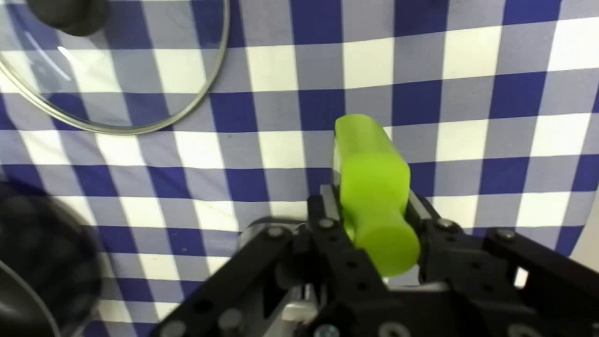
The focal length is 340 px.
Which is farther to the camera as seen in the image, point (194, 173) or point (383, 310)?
point (194, 173)

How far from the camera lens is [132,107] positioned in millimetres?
352

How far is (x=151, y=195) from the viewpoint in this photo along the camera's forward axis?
1.309 ft

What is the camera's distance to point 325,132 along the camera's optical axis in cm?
34.6

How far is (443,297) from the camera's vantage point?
0.311 feet

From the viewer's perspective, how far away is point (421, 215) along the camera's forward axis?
0.14 metres

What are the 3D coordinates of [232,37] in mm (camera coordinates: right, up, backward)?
(-62, 121, -314)

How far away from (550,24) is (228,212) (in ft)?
1.17

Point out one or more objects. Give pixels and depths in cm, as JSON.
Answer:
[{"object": "bottle", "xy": [374, 183], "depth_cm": 14.9}]

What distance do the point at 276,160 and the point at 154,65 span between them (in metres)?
0.15

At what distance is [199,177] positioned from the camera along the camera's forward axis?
382 mm

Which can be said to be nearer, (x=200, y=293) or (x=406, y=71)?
(x=200, y=293)

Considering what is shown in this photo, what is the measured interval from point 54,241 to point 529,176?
0.51 metres

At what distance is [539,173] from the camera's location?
345mm

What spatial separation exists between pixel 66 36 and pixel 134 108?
0.280 ft

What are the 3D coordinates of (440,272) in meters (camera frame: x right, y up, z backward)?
(0.045, -0.033, -0.111)

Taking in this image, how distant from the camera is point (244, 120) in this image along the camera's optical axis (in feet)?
1.14

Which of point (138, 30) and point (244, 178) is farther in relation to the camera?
point (244, 178)
